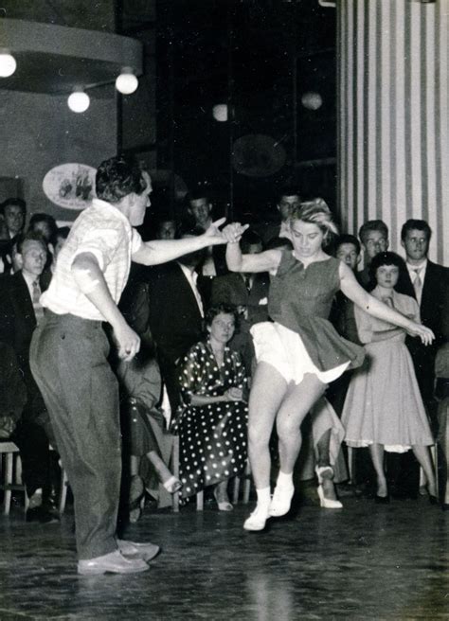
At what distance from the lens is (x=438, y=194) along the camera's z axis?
8.31 metres

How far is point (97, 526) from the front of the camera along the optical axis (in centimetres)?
471

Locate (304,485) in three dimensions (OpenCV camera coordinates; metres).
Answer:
(0.52, 1.13, 7.34)

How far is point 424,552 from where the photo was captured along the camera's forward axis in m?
5.34

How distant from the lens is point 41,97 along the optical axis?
12641 millimetres

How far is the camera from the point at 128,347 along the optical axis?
4332mm

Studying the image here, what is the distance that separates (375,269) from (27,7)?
678 centimetres

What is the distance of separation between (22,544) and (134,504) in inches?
36.3

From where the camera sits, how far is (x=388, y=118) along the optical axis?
8.43 meters

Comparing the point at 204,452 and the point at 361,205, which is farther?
the point at 361,205

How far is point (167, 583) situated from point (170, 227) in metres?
3.88

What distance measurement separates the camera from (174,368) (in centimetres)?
708

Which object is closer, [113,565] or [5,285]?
[113,565]

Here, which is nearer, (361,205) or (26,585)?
(26,585)

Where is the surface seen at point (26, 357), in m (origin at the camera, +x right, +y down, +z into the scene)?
(-1.20, 0.28, 6.83)

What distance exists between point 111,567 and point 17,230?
4153 mm

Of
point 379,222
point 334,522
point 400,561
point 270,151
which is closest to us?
point 400,561

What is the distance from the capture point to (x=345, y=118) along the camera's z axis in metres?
8.81

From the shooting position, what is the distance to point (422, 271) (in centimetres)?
752

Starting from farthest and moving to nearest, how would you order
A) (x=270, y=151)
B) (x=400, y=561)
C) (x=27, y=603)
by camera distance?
(x=270, y=151), (x=400, y=561), (x=27, y=603)

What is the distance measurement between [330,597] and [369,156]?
489 centimetres

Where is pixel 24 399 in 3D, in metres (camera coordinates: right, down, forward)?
(-1.19, 0.53, 6.73)

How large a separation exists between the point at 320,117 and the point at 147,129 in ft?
7.69
